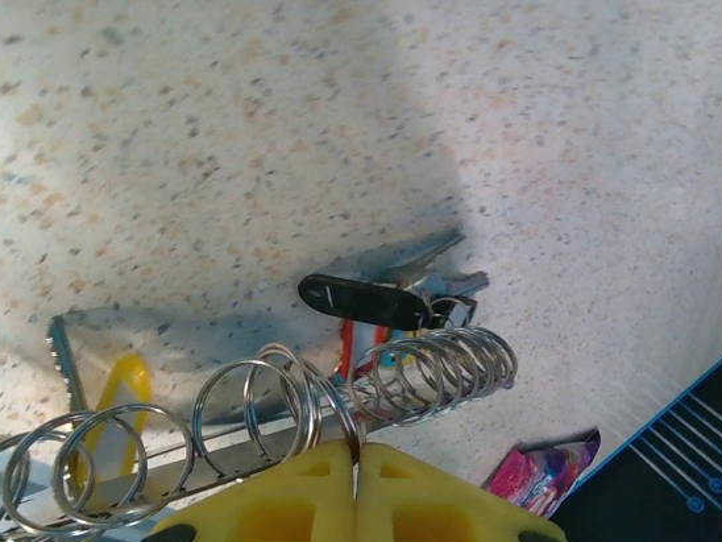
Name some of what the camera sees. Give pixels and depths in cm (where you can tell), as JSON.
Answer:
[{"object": "yellow key", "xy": [125, 388], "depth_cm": 16.6}, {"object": "keyring", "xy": [244, 423]}]

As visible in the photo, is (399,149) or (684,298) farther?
(684,298)

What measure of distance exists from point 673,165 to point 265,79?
25.4 centimetres

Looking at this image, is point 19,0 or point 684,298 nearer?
point 19,0

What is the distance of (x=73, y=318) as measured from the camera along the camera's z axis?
147 mm

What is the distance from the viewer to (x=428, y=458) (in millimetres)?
342

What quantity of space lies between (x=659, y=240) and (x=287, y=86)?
295 mm

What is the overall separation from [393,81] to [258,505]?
13.2cm

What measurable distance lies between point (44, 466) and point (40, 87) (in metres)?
0.128

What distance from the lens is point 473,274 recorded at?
0.245 metres

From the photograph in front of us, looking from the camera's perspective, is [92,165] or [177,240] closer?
[92,165]

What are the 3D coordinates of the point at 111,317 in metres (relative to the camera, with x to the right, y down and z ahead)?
(-0.076, 0.014, 0.154)

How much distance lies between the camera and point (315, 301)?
189 mm

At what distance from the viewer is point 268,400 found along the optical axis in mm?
212

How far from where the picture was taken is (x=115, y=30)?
4.51 inches

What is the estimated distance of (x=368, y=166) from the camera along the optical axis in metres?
0.175

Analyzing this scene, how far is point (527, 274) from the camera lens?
0.273 meters

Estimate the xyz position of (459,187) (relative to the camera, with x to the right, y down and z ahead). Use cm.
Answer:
(3.9, -3.3, 20.6)
